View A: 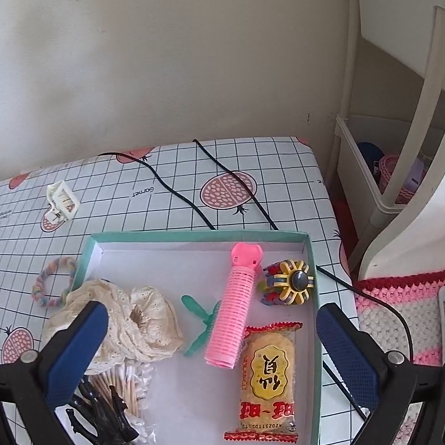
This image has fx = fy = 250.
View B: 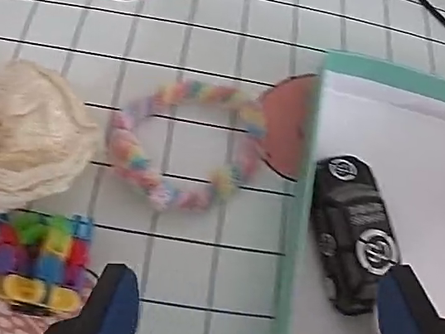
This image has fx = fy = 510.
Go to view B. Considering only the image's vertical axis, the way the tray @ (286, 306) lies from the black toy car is down.
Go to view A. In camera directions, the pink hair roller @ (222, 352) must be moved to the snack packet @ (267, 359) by 3 cm right, 1 cm down and 1 cm forward.
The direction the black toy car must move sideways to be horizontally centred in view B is left.
